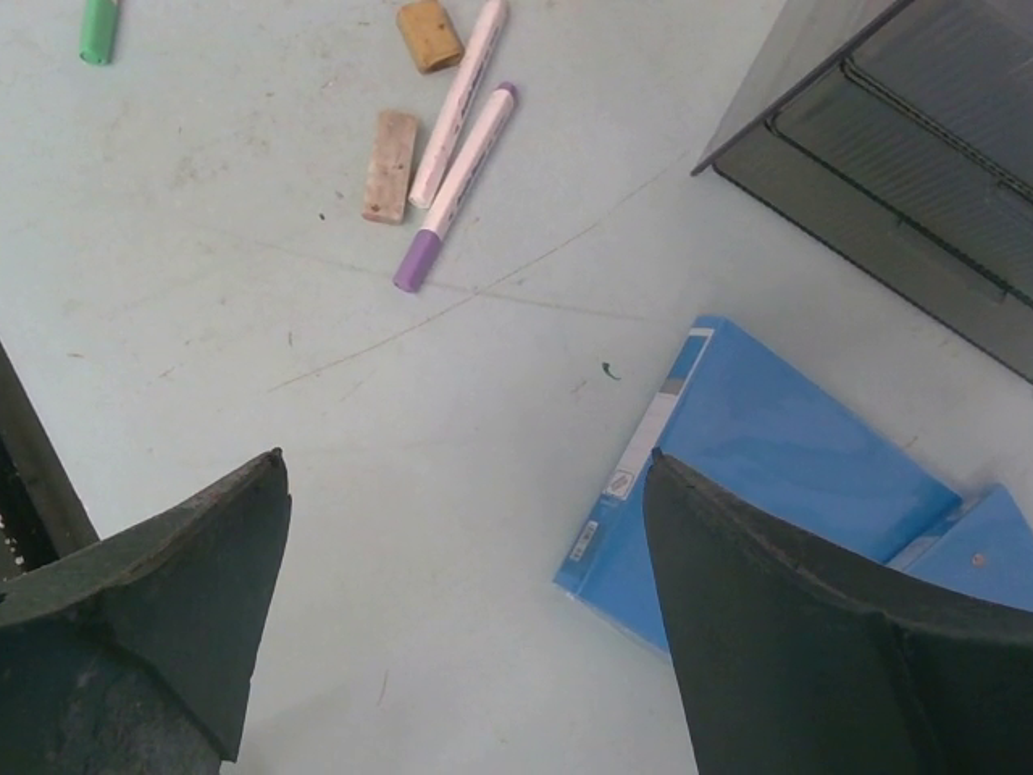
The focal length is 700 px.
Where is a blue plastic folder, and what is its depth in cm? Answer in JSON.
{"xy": [744, 420], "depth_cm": 35.6}
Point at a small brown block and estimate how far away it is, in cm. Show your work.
Pixel: (397, 125)
Edges: (381, 222), (398, 112)
Size in pixels = √((398 − 381)² + (222 − 112)²) = 111 px
True size ≈ 5.7 cm
Distance from the camera = focal length × true size ÷ size in pixels = 700 × 5.7 ÷ 111 = 35.9 cm
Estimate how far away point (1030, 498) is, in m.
0.402
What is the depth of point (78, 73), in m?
0.327
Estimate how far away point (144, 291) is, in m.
0.322
